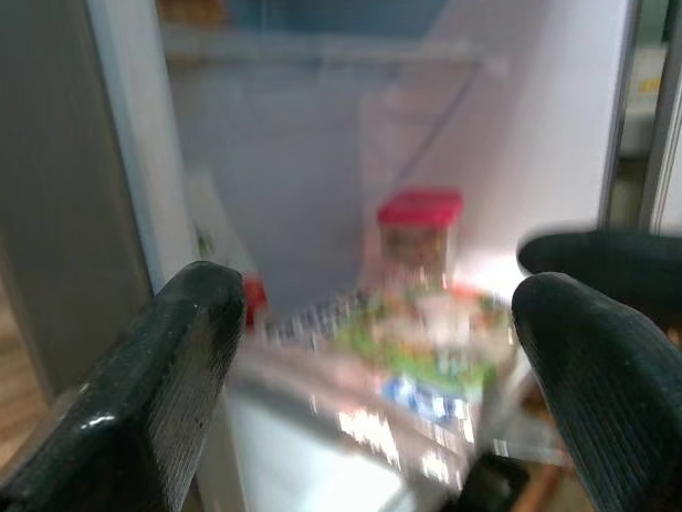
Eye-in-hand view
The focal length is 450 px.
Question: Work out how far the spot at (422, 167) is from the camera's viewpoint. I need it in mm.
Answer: Its depth is about 462 millimetres.

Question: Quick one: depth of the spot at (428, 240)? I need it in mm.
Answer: It's roughly 382 millimetres from the lens.

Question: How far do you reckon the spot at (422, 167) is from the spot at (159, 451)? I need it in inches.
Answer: 17.0 inches or so.

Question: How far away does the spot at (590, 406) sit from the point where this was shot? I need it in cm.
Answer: It's 7.2 centimetres away.

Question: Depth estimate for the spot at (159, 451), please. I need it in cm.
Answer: Approximately 6.2 centimetres.

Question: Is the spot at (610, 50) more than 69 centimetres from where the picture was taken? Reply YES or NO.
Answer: NO.

